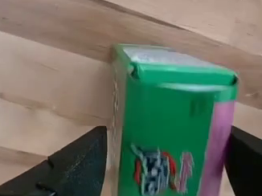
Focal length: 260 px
end effector tip to the upright green cereal carton seen at [173, 148] distance	2.0 cm
